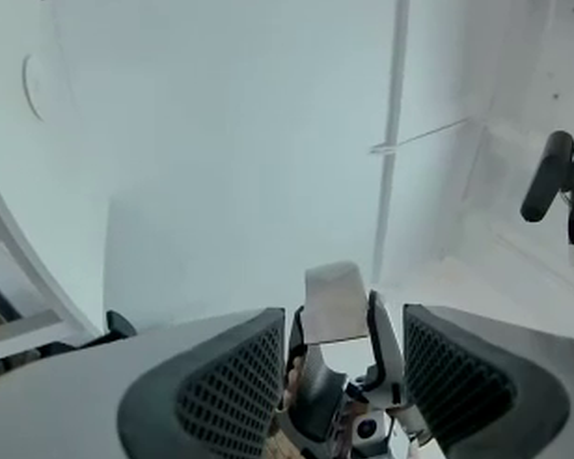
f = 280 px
Pixel (368, 183) sits 1.59 metres from the camera.
Ranking pixel (150, 32) and pixel (422, 168) by depth, the farther comes out as pixel (422, 168).
The distance from pixel (368, 183) to pixel (457, 189) is 1.00 metres.
Of pixel (388, 215) and pixel (526, 321), the lower depth value goes to pixel (388, 215).
The range from the camera to pixel (539, 297) is 1.93 metres.
In the real scene, pixel (422, 168) and pixel (388, 215) are separated by 0.38 metres, point to point.
The distance between the lens and pixel (457, 189) is 2.01 metres.
The straight-line distance between pixel (539, 297) and pixel (150, 32) is 3.19 metres.
